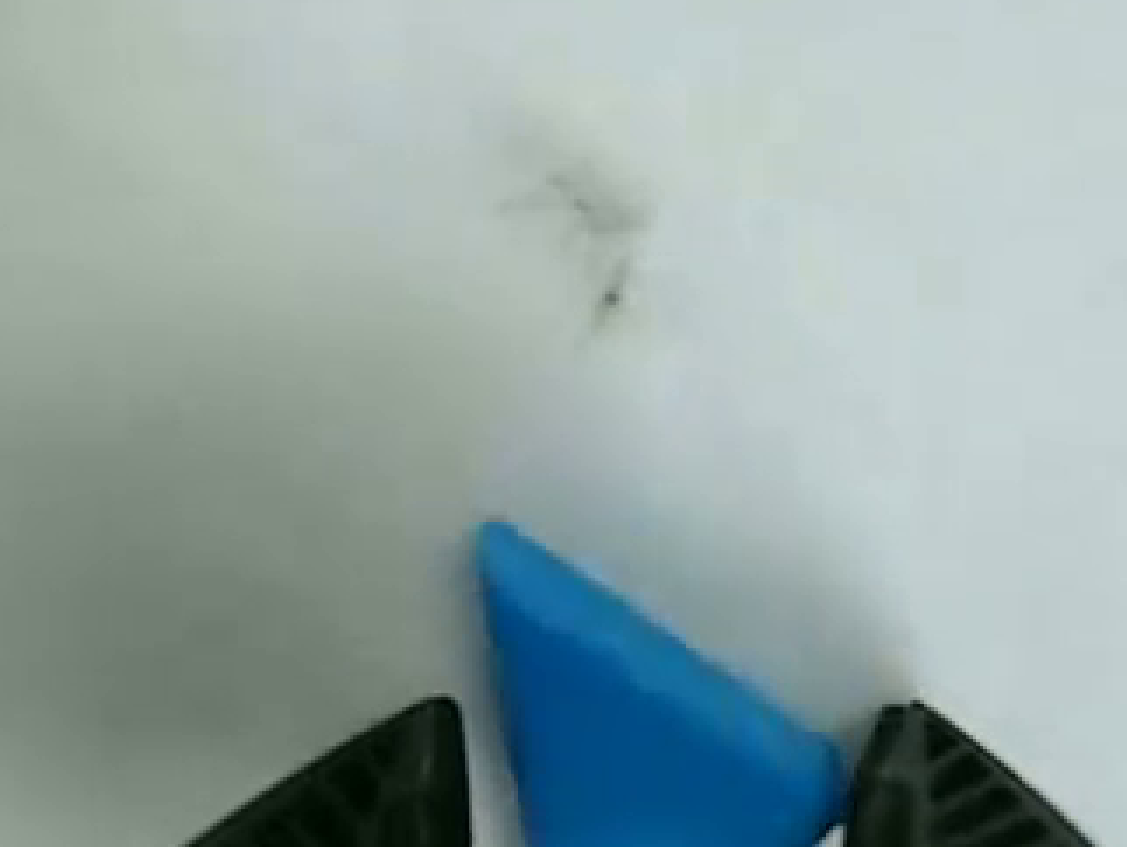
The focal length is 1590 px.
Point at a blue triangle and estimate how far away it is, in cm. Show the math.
Location: (642, 778)
Edge pixels: (517, 798), (833, 741)
Apparent span = sqrt((833 - 517)^2 + (798 - 741)^2) = 321 px
Physical span: about 2.7 cm
Depth = focal length * physical span / apparent span = 1590 * 2.7 / 321 = 13.4 cm
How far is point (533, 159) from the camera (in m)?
0.118
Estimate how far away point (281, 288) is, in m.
0.122
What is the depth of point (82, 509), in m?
0.131
